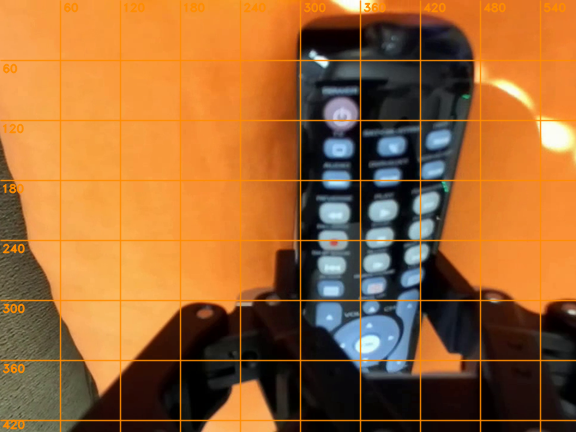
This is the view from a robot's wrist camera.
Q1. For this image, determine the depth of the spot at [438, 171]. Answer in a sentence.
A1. The z-distance from the camera to the spot at [438, 171] is 13.0 cm.

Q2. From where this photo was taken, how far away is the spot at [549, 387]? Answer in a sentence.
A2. Seen from the camera, the spot at [549, 387] lies at a depth of 8.4 cm.

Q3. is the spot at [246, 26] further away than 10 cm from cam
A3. yes

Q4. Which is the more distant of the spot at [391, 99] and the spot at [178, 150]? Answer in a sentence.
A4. Of the spot at [391, 99] and the spot at [178, 150], the one sitting further away is the spot at [178, 150].

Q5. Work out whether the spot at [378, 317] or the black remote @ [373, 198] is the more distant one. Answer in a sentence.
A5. Depth comparison of the spot at [378, 317] and the black remote @ [373, 198]: the farther is the spot at [378, 317].

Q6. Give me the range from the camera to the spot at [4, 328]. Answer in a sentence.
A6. From where the picture was taken, the spot at [4, 328] is about 29.3 cm away.

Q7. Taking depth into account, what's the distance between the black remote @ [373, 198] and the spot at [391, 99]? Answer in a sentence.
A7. The segment joining the black remote @ [373, 198] and the spot at [391, 99] has a length of 2.8 cm.

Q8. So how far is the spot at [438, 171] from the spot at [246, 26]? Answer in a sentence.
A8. The distance separating the spot at [438, 171] and the spot at [246, 26] is roughly 8.3 cm.

